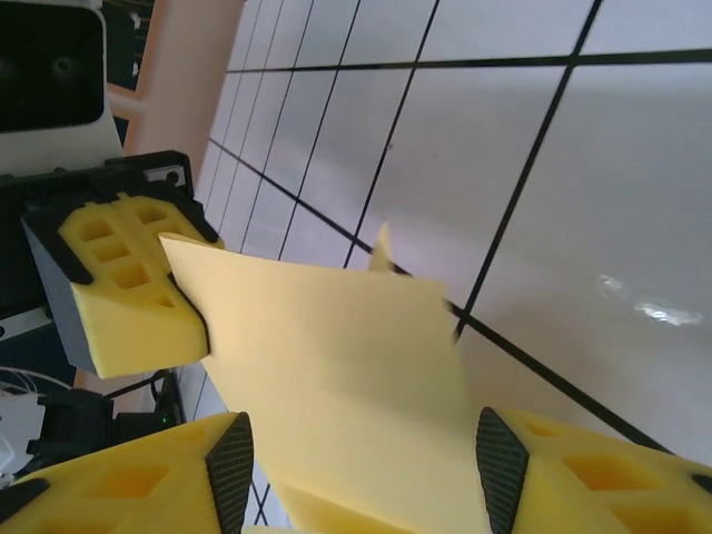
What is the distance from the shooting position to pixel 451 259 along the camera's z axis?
0.187 m

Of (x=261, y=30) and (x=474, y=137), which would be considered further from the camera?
(x=261, y=30)

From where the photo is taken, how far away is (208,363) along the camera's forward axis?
0.142 m

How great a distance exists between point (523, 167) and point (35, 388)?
87.0cm

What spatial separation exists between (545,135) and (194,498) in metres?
0.154

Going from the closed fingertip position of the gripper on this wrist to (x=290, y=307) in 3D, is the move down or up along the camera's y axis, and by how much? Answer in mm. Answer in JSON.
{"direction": "up", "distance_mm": 26}

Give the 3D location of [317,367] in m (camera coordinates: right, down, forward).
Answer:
(-0.010, 0.024, 0.111)

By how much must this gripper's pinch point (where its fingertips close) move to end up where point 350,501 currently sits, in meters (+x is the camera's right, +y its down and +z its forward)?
(-0.004, 0.039, 0.048)

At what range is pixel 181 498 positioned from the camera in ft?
0.205

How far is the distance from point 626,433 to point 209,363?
4.89 inches

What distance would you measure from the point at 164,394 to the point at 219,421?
0.560 metres

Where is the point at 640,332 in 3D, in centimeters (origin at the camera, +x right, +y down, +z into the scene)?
(7.9, 1.7, 12.0)

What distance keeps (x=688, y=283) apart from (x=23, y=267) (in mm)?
211

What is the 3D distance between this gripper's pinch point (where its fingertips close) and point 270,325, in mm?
36

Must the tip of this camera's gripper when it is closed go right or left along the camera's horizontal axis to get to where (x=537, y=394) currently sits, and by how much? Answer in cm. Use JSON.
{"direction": "right", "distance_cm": 5.8}

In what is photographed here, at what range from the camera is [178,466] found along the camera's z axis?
0.068 meters

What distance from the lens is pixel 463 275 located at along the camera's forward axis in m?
0.180

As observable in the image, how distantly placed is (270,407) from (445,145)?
13.8cm

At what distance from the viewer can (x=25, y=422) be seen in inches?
16.72

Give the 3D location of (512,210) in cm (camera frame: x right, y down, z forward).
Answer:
(5.9, -2.3, 16.4)

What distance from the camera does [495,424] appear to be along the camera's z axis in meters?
0.084

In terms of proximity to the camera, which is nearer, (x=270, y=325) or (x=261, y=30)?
(x=270, y=325)

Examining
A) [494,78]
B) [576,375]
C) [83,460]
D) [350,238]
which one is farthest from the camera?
[350,238]

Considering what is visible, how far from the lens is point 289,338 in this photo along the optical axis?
110 millimetres

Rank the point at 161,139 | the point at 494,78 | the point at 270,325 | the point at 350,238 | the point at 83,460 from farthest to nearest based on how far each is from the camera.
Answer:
the point at 161,139
the point at 350,238
the point at 494,78
the point at 270,325
the point at 83,460

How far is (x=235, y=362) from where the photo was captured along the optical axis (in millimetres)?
131

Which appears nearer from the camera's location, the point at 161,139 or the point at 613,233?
the point at 613,233
